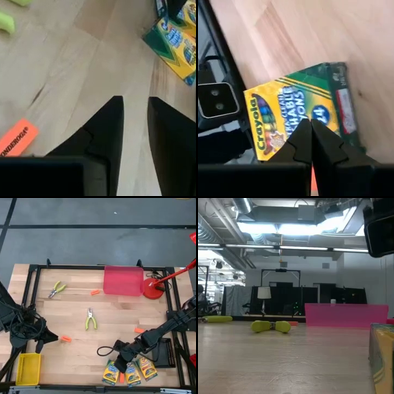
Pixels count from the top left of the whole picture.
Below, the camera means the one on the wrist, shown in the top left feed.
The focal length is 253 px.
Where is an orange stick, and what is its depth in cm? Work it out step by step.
Pixel: (12, 138)
Endpoints: (4, 134), (22, 151)
Apparent size = √((22 − 4)² + (151 − 134)²) = 25 px
True size ≈ 2.2 cm
Distance from the camera = focal length × true size / apparent size = 253 × 2.2 / 25 = 22.3 cm
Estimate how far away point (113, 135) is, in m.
0.069
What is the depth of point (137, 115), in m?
0.328
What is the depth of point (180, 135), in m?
0.069
